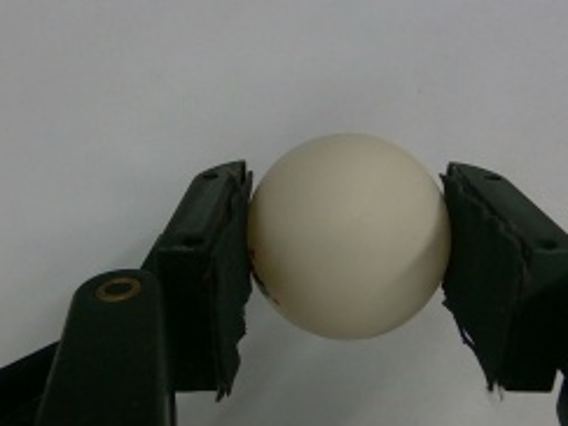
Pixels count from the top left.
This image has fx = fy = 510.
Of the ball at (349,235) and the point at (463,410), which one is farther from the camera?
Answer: That would be the point at (463,410).
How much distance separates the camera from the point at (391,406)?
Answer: It's roughly 15 cm from the lens.
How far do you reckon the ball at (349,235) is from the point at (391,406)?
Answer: Best guess: 9 cm.
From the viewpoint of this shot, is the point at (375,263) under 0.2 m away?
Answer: yes
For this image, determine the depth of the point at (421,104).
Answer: Around 19 cm.
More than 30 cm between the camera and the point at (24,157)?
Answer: no
